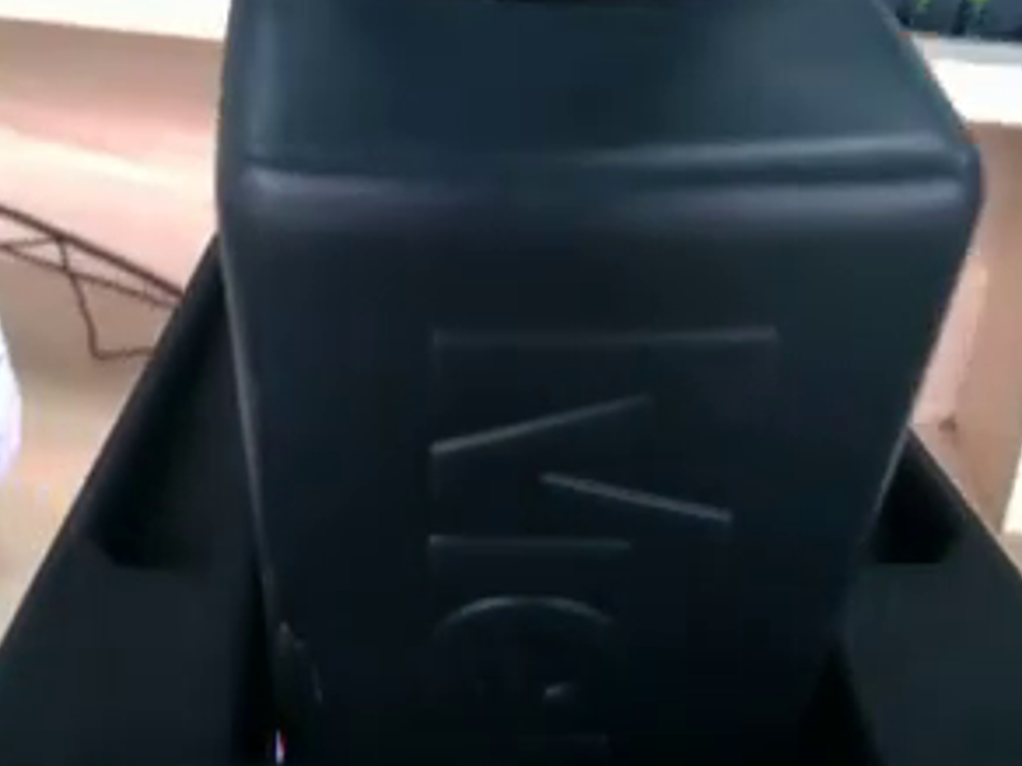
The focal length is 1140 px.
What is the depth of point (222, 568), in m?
0.08
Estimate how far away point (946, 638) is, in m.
0.08
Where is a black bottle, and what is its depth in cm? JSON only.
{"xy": [582, 362], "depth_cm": 5.7}
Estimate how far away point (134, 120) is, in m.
0.59
